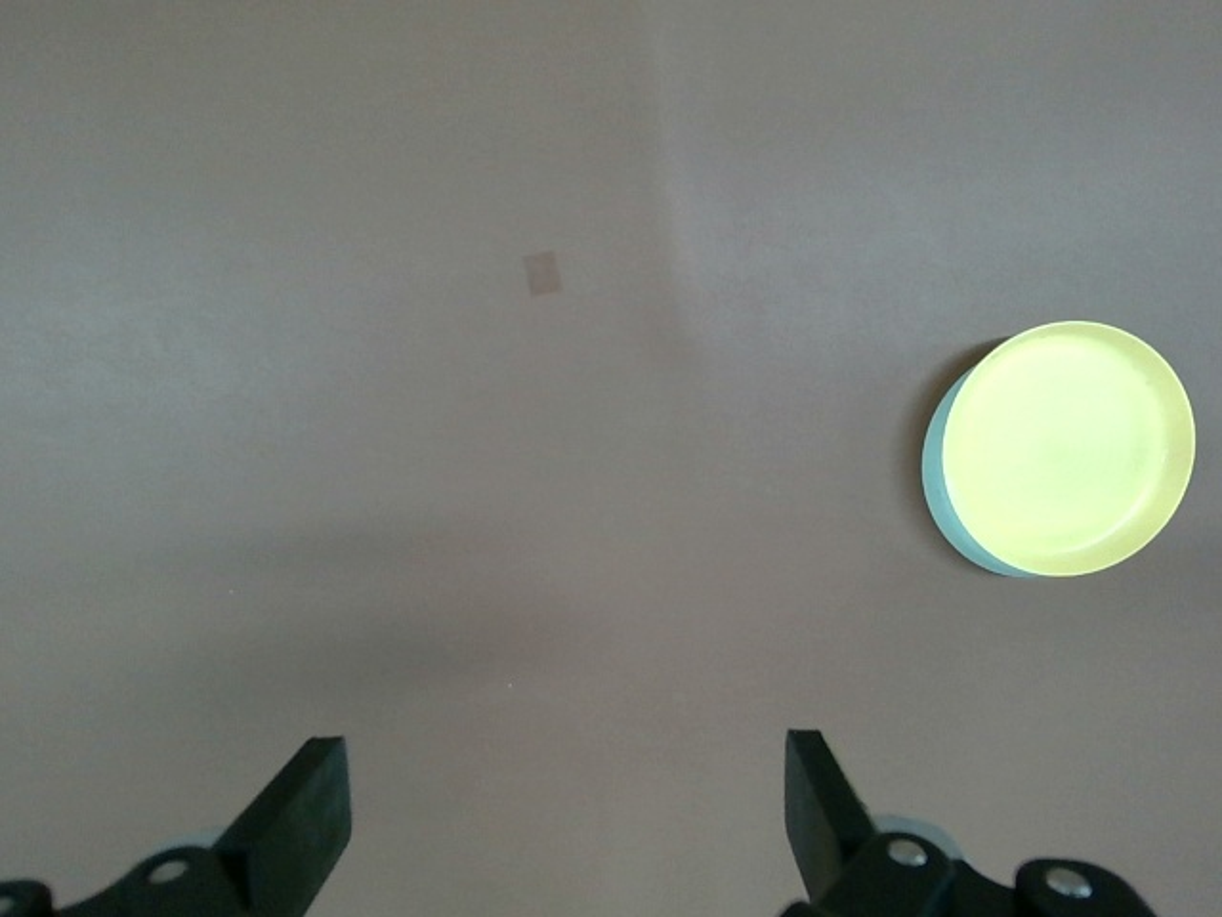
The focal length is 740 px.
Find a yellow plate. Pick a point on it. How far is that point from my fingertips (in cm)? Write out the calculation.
Where the fingertips would meet: at (570, 746), depth ~ 16.4 cm
Yellow plate: at (1072, 434), depth ~ 55.4 cm
Ahead = object depth - fingertip depth = 55.4 - 16.4 = 39.0 cm
Right of the fingertips ~ 35.4 cm
Down from the fingertips ~ -8.7 cm
Total distance = sqrt(ahead**2 + right**2 + down**2) = sqrt(39.0**2 + 35.4**2 + (-8.7)**2) = 53.4 cm
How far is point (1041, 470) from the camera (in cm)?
55.8
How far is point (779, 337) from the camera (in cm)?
55.7
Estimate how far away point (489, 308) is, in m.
0.552
